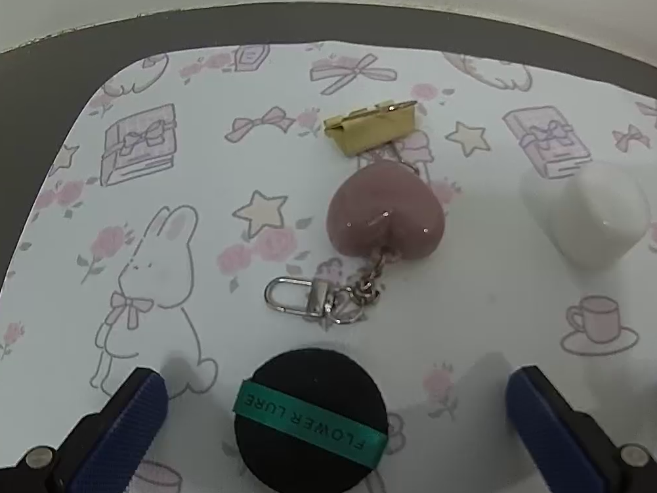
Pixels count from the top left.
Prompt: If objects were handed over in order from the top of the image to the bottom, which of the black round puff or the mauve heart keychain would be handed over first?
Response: The mauve heart keychain

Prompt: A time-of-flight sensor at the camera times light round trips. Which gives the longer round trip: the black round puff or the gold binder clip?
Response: The gold binder clip

